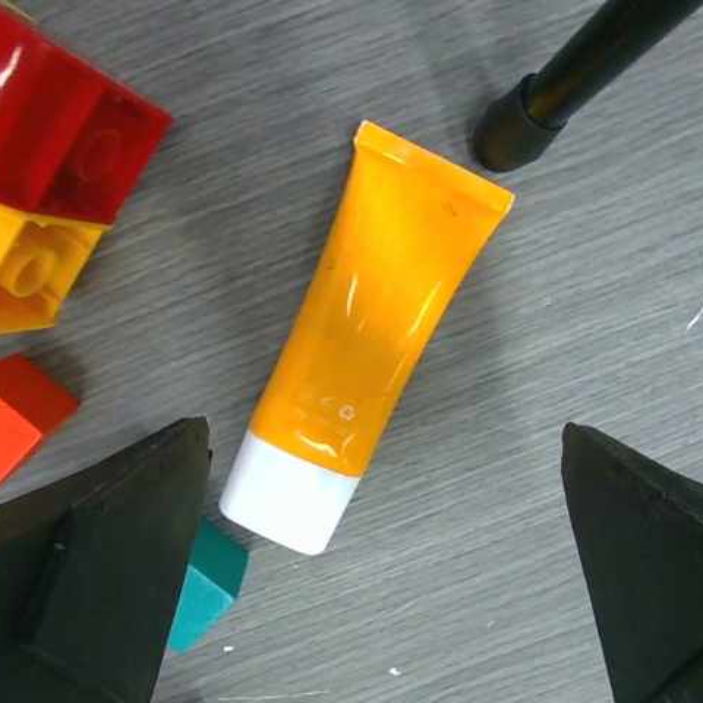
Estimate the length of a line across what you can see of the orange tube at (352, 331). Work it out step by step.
Real size ≈ 11.6 cm
Opposite edges: (253, 530), (440, 157)
Size in the image = √((440 − 253)² + (530 − 157)²) = 417 px
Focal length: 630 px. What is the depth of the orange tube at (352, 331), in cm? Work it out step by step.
Distance = focal length × real size ÷ size in the image = 630 × 11.6 ÷ 417 = 17.5 cm
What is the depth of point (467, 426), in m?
0.197
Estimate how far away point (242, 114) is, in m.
0.173
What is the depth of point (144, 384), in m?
0.187
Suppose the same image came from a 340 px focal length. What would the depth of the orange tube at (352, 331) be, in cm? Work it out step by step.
Distance = focal length × real size ÷ size in the image = 340 × 11.6 ÷ 417 = 9.5 cm
